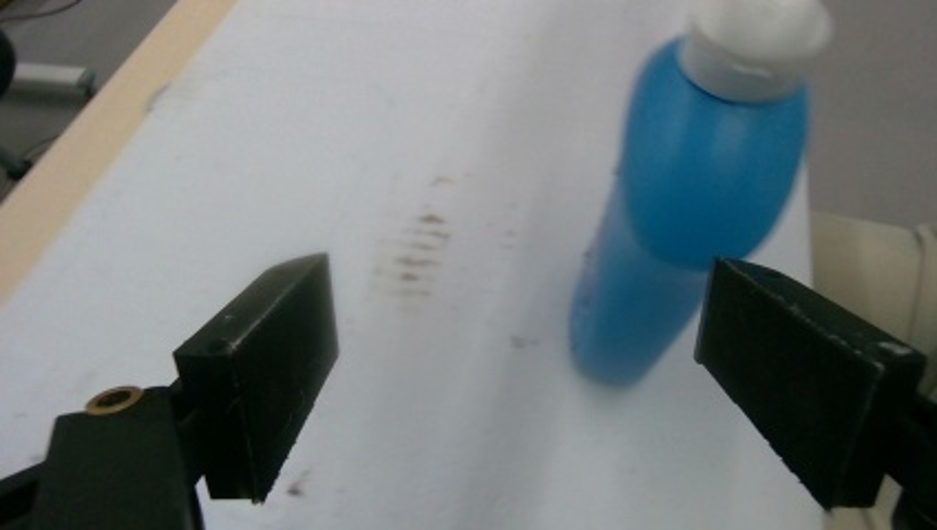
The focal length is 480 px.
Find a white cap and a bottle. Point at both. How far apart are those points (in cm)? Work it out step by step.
White cap: pixel (752, 40), depth ≈ 12.6 cm
Bottle: pixel (717, 111), depth ≈ 14.1 cm
Gap in the image plane ≈ 1.4 cm
Depth gap = 14.1 - 12.6 = 1.5 cm
Straight-line distance = √(gap in the image plane² + depth gap²) = √(1.4² + 1.5²) = 2.1 cm
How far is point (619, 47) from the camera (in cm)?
39.0
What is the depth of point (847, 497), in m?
0.070
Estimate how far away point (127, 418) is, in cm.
6.1
